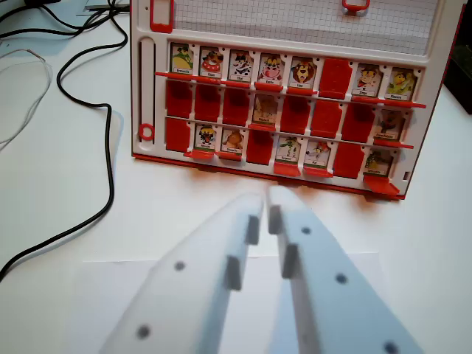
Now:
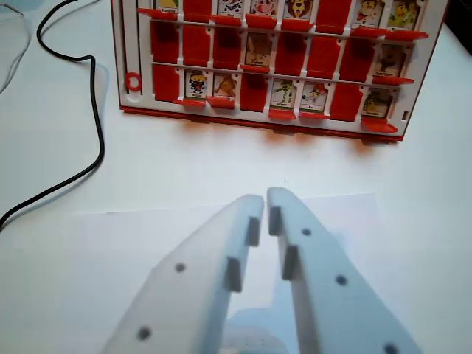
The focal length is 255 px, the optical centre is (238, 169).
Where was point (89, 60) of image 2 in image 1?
[105, 107]
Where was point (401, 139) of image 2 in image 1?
[403, 197]
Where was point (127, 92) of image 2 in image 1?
[140, 141]
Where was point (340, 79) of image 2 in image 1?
[342, 139]
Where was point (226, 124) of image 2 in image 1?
[233, 174]
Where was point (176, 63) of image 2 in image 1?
[188, 118]
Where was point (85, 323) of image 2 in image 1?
out of view
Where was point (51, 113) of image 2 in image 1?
[65, 157]
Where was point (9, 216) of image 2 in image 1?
[15, 261]
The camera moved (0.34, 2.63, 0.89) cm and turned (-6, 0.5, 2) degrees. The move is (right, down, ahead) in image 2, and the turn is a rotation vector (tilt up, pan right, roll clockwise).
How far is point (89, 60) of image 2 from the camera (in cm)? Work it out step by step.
Match in image 1: (105, 107)
Lens distortion: small
With the camera's turn undone = (105, 107) rotated by (6, -0.5, -2) degrees = (95, 82)
Parallax in y = 82 - 60 = 22 px
Pixels from centre = 82 - 169 = -87 px
Depth = (focal length * move down - pixels from centre * move ahead) / parallax = (255 * 2.63 - (-87) * 0.89) / 22 = (670.65 - (-77.43)) / 22 = 748.08 / 22 = 34.0 cm
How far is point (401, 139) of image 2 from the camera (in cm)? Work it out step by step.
Match in image 1: (403, 197)
Lens distortion: small
With the camera's turn undone = (403, 197) rotated by (6, -0.5, -2) degrees = (399, 164)
Parallax in y = 164 - 139 = 25 px
Pixels from centre = 164 - 169 = -5 px
Depth = (focal length * move down - pixels from centre * move ahead) / parallax = (255 * 2.63 - (-5) * 0.89) / 25 = (670.65 - (-4.45)) / 25 = 675.1 / 25 = 27.0 cm
